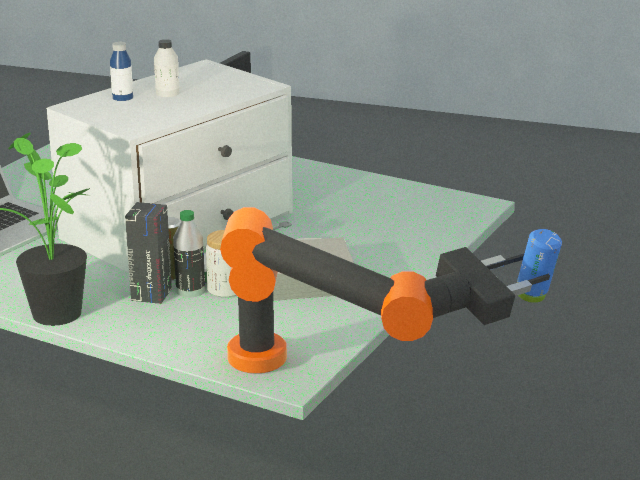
the bottle seen at [121, 73] range from camera (metres): 3.01
the box seen at [148, 252] range from camera (metres): 2.80
the point at [575, 104] rearward offset from the point at [33, 385] (metres): 1.98
dist the bottle seen at [121, 73] to the point at [575, 104] (metres): 3.49
foreground pick, the point at [168, 66] vs the point at [486, 475]: point at [168, 66]
measured depth of the point at [26, 283] (metres): 2.72
the point at [15, 223]-the point at [94, 406] closer to camera: point at [15, 223]
distance from the point at [26, 283] to the box seen at [148, 252] (metres): 0.26
